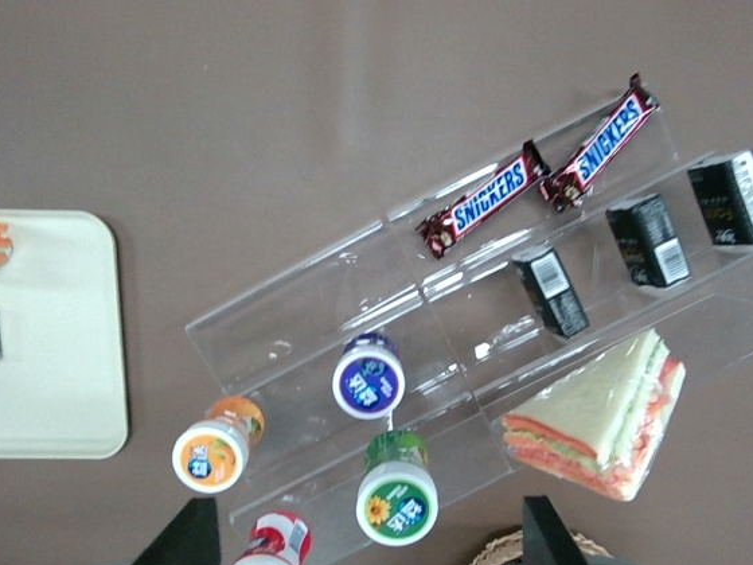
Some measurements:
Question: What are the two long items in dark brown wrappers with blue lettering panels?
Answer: They are Snickers chocolate bars.

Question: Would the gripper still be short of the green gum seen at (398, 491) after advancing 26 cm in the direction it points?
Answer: nope

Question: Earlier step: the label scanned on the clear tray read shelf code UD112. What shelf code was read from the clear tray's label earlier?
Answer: UD112

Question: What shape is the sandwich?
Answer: A triangular wedge

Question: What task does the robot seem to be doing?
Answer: It seems to be sorting or picking snack items around a clear divided tray.

